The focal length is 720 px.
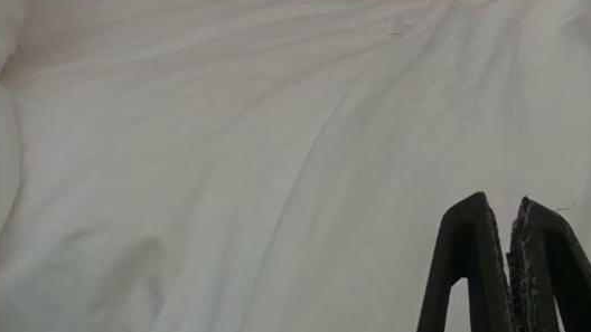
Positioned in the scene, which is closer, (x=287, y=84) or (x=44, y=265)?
(x=44, y=265)

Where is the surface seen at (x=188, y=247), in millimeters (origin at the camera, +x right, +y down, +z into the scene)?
(-52, 42, 384)

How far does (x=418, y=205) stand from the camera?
333 mm

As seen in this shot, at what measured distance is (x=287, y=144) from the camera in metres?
0.41

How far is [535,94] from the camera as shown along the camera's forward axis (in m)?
0.34

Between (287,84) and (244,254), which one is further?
(287,84)

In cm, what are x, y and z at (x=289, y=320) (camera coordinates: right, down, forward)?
(-0.2, 7.0, 32.9)

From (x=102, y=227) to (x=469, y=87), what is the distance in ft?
0.66

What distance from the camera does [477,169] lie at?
0.33 m

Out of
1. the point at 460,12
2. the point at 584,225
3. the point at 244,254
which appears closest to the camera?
the point at 584,225

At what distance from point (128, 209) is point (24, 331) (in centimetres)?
8.0

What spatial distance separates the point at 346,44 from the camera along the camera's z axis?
507 millimetres

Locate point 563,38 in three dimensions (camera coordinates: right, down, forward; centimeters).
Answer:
(13.7, -6.7, 36.3)

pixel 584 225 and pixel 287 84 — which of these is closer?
pixel 584 225

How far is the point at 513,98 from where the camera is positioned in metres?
0.35

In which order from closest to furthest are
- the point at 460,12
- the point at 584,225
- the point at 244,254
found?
the point at 584,225 < the point at 244,254 < the point at 460,12

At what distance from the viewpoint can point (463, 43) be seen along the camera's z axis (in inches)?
15.76

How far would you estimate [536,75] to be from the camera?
352 mm

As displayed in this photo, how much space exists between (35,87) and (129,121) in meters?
0.06

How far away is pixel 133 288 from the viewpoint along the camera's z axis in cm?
39.4

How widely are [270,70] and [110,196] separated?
138 mm

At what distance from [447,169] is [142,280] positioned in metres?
0.17

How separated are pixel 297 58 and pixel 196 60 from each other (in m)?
0.07
